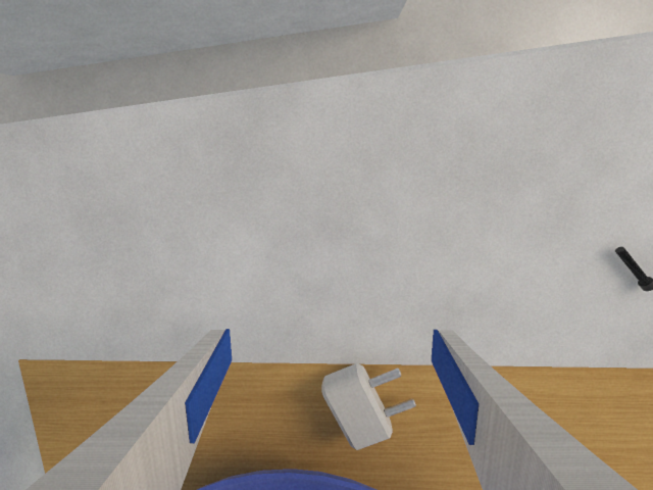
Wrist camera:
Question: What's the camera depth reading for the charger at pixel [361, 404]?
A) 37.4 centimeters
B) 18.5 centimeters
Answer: B

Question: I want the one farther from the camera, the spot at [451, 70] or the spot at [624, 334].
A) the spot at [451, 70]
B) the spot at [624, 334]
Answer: B

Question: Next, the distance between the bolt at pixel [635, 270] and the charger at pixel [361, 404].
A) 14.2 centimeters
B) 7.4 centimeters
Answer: A

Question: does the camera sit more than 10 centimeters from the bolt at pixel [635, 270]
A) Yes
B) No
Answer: A

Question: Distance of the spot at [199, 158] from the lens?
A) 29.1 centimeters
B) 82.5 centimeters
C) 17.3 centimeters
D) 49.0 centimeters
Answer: C

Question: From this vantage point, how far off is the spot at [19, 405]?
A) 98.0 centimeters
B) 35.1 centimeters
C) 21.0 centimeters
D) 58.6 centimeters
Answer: C

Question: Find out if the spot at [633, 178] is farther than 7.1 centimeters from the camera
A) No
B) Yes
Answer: B

